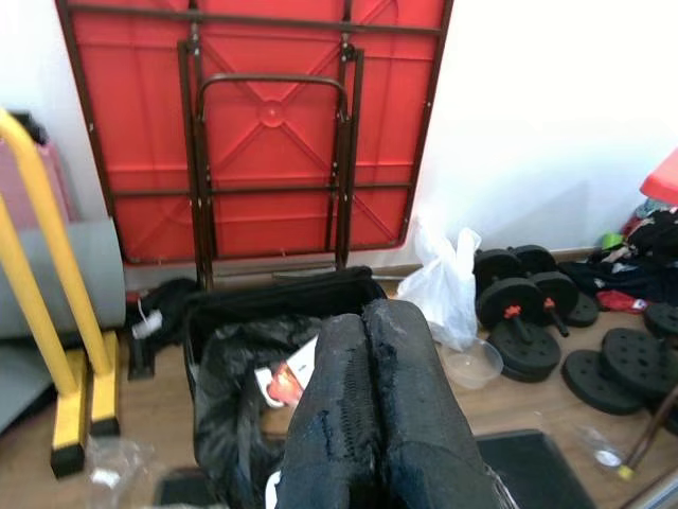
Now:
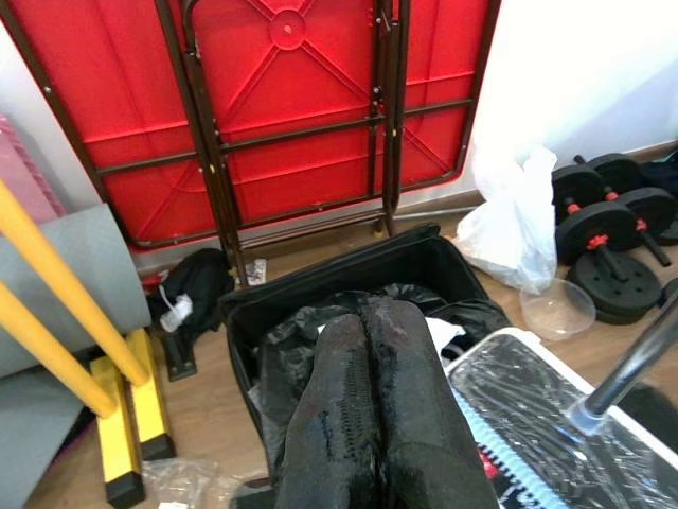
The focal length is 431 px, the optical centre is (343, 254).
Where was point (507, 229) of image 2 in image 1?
[437, 291]
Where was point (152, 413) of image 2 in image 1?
[107, 398]
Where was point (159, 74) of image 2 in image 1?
[173, 129]
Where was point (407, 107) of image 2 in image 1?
[359, 181]
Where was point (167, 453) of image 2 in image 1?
[113, 433]
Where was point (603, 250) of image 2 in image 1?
[516, 319]
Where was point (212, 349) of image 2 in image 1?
[171, 360]
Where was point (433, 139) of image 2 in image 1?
[381, 211]
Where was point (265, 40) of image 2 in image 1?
[254, 118]
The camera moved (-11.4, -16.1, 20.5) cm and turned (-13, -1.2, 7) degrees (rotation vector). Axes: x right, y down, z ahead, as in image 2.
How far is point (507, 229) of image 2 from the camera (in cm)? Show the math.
In image 1: (437, 291)
Lens distortion: small
Without the rotation = (437, 291) rotated by (13, 1.2, -7) degrees = (445, 180)
Parallax in x = 445 − 507 = -62 px
Pixels from centre = 445 − 343 = 102 px
Depth = (focal length × move right − pixels from centre × move ahead) / parallax = (431 × (-11.4) − 102 × 20.5) / (-62) = (-4913.4 − 2091) / (-62) = -7004.4 / (-62) = 113.0 cm
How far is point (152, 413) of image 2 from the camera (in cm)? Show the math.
In image 1: (107, 398)
Lens distortion: small
Without the rotation = (107, 398) rotated by (13, 1.2, -7) degrees = (143, 320)
Parallax in y = 320 − 413 = -93 px
Pixels from centre = 320 − 254 = 66 px
Depth = (focal length × move down − pixels from centre × move ahead) / parallax = (431 × (-16.1) − 66 × 20.5) / (-93) = (-6939.1 − 1353) / (-93) = -8292.1 / (-93) = 89.2 cm
